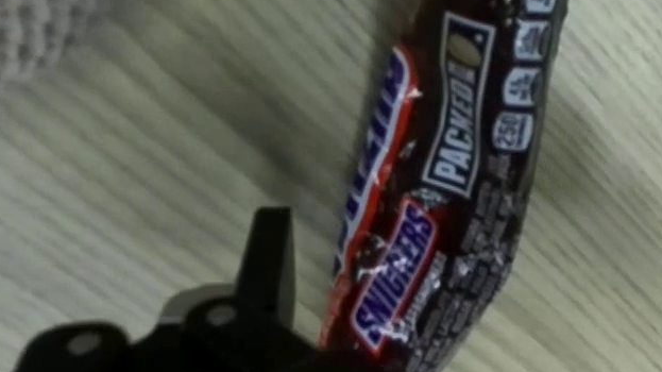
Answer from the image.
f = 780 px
The picture puts the surface at (x=561, y=334) at a depth of 8.0 inches.
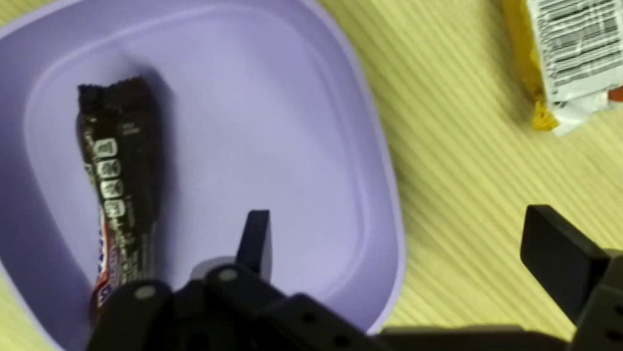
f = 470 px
The picture puts the surface at (x=335, y=99) at a depth of 8.1 inches.
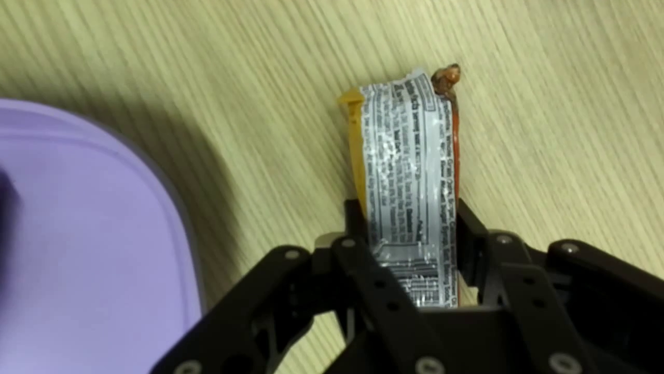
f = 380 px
The picture puts the surface at (x=306, y=157) at a depth of 6.8 inches.
